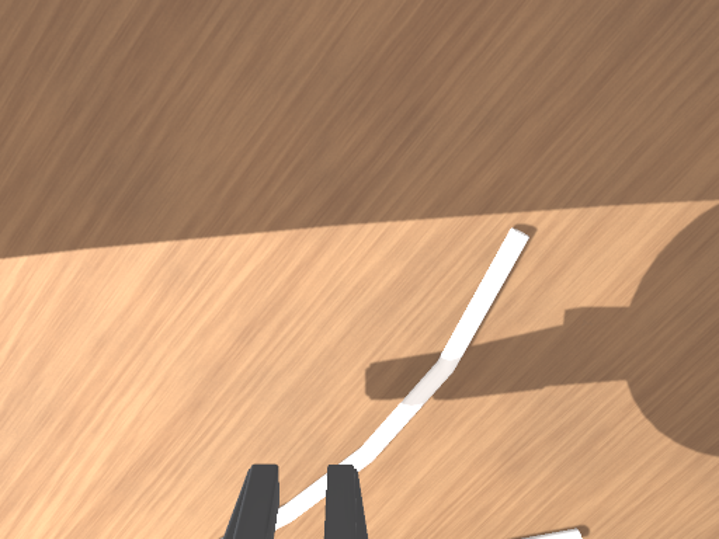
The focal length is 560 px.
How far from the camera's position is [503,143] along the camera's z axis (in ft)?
0.595

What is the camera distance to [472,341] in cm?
20.5

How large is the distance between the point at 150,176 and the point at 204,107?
2.8cm

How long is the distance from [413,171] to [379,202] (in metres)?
0.015

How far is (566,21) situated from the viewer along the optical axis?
170mm

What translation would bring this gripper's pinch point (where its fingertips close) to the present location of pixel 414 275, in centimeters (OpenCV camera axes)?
(3.5, -6.0, 3.4)

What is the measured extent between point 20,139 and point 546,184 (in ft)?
0.553

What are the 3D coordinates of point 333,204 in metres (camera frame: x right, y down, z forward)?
(-0.009, -0.022, 0.186)

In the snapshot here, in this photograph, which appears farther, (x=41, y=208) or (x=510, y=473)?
(x=510, y=473)

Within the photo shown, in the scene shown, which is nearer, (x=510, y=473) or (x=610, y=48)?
(x=610, y=48)

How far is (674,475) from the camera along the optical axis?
0.229 meters

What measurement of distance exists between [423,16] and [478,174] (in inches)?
2.03

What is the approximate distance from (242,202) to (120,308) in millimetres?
58

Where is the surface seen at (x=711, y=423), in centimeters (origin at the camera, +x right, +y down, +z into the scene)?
(13.8, 6.0, 22.1)

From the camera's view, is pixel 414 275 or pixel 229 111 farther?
pixel 414 275

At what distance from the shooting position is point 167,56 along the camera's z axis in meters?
0.169

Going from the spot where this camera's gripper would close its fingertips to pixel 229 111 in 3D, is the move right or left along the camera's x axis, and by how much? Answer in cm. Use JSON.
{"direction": "left", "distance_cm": 2.4}

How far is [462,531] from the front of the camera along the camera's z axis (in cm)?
23.4

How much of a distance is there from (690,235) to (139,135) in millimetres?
187

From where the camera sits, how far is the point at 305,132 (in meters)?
0.178

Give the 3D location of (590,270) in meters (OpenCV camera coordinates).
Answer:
(0.081, 0.000, 0.197)

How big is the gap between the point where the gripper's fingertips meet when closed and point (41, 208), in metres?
0.121

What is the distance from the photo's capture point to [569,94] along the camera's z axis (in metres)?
0.177

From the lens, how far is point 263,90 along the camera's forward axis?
0.173 m

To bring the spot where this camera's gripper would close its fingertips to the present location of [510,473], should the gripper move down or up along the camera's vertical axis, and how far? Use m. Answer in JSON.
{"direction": "down", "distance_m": 0.020}
